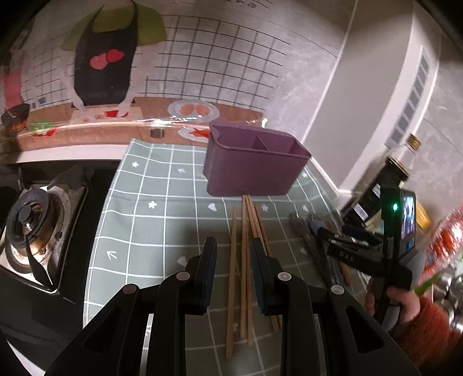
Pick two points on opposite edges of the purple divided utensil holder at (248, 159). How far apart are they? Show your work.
True size ≈ 13.4 cm
Opposite edges: (252, 195), (262, 128)
Size in the image = √((262 - 252)² + (195 - 128)²) = 68 px
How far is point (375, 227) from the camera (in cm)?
29.0
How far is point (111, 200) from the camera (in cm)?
24.0
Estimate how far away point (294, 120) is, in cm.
42.8
